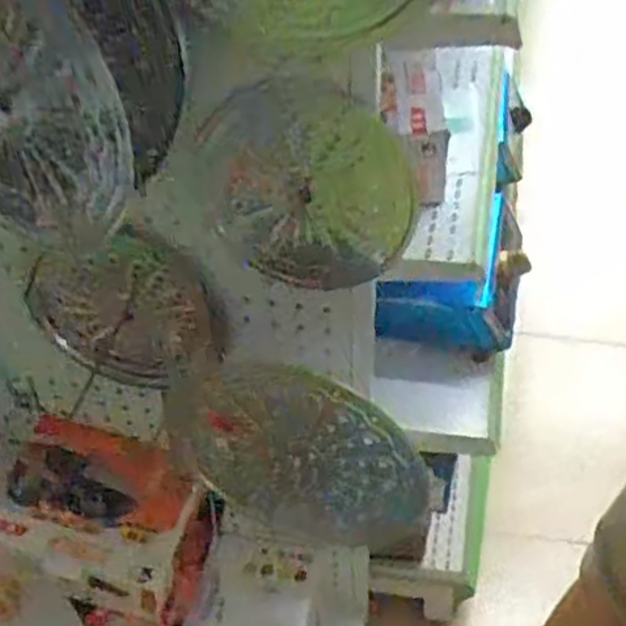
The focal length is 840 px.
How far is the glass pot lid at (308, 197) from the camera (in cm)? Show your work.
Opposite edges: (204, 191), (418, 191)
Actual span ≈ 21.8 cm
Apparent span = 418 − 204 = 214 px
Distance from the camera = focal length × actual span / apparent span = 840 × 21.8 / 214 = 85.6 cm
